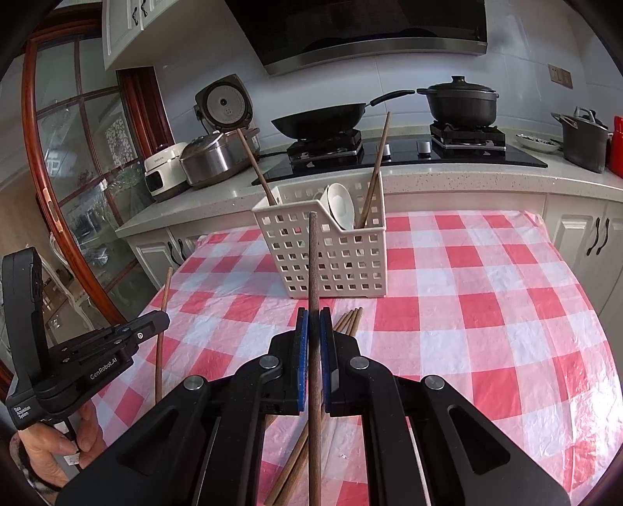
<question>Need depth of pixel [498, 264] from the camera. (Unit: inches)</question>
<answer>Somewhere near 11.4 in.</answer>
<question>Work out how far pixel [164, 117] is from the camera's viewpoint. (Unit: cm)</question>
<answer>102.4 cm or so.</answer>
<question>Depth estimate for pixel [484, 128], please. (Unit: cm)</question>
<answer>Pixel [484, 128] sits about 48.5 cm away.</answer>
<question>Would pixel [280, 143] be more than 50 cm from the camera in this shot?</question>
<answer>yes</answer>
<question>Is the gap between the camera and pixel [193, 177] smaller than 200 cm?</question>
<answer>yes</answer>
